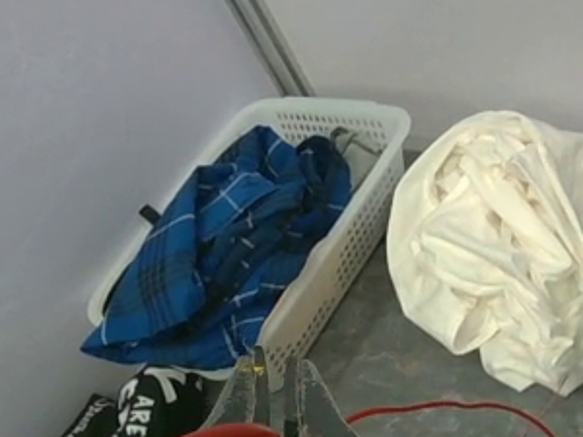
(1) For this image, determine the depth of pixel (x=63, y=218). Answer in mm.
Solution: 809 millimeters
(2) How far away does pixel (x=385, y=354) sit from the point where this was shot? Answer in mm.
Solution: 737 millimeters
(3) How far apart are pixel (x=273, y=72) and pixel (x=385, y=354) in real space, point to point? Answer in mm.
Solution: 420 millimeters
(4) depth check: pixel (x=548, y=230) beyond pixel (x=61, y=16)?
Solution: no
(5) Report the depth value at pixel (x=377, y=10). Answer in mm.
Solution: 817 millimeters
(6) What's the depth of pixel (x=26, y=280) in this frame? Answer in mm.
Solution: 788 millimeters
